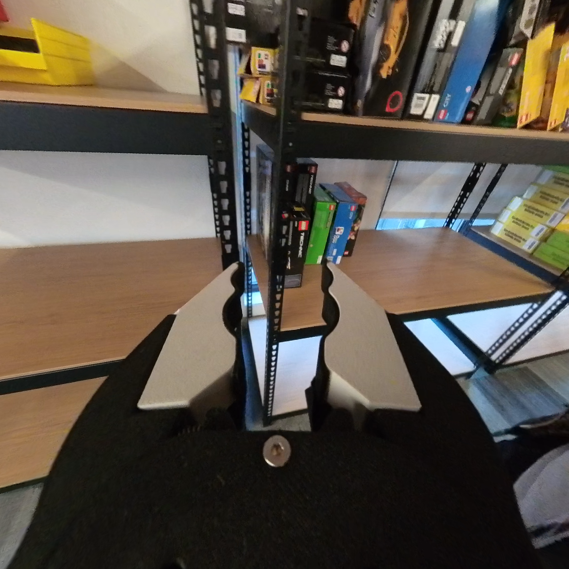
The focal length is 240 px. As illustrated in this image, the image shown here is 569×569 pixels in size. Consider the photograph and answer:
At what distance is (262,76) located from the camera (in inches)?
19.54

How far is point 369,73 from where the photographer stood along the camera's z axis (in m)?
0.420

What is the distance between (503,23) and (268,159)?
0.593 meters

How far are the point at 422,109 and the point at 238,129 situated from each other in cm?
63.1

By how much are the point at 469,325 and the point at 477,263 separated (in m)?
0.713

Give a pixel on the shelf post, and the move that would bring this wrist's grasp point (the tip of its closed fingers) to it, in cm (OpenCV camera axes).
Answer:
[278, 215], offset (-1.1, -12.4, 32.8)

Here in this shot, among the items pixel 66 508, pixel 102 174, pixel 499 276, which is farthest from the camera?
pixel 499 276

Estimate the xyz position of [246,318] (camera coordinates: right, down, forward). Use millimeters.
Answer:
(-239, 213, 1488)

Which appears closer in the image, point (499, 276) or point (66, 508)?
point (66, 508)

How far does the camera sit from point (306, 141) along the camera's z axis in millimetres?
410

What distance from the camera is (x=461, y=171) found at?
1316mm

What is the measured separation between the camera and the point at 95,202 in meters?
0.911

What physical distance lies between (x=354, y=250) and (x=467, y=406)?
43.78 inches

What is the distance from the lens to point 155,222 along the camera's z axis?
100.7cm

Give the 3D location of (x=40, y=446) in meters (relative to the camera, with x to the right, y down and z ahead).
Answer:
(-0.925, 0.612, 0.904)

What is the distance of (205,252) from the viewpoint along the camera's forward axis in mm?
1004

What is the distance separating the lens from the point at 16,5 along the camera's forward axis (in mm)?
602

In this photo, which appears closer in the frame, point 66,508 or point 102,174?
point 66,508
